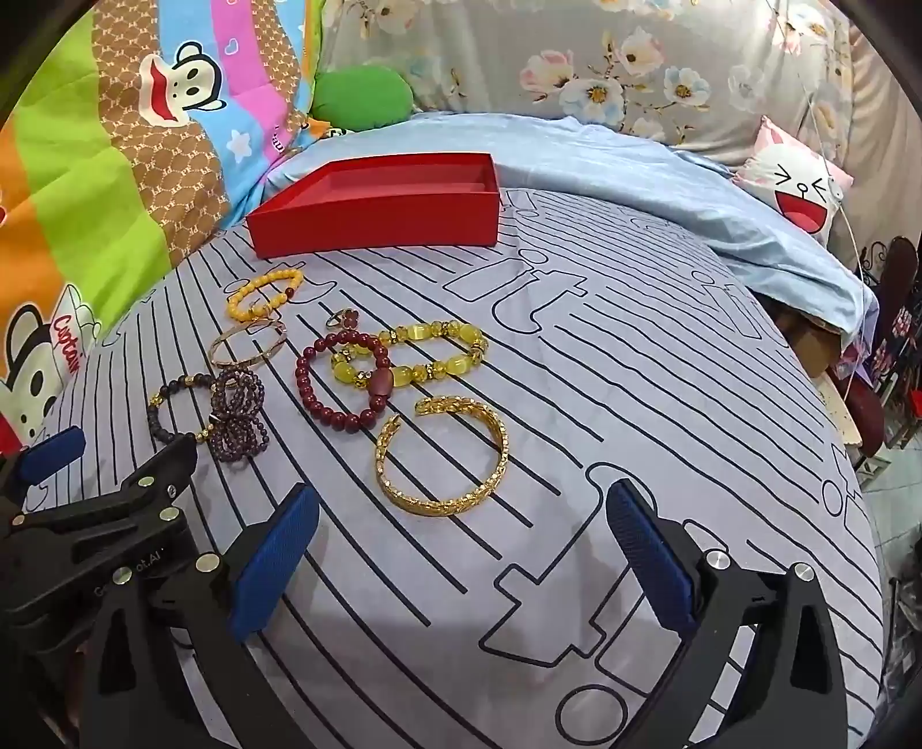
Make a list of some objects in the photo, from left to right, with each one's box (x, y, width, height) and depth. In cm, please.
gold bracelet: [227, 268, 77, 55]; 22.8 cm
red box: [246, 153, 254, 106]; 26.6 cm
light blue blanket: [266, 114, 612, 233]; 42.6 cm
green pillow: [310, 65, 103, 66]; 79.7 cm
ring: [325, 308, 33, 21]; 22.7 cm
gold bracelet: [327, 311, 162, 77]; 18.9 cm
gold bracelet: [375, 396, 134, 120]; 16.9 cm

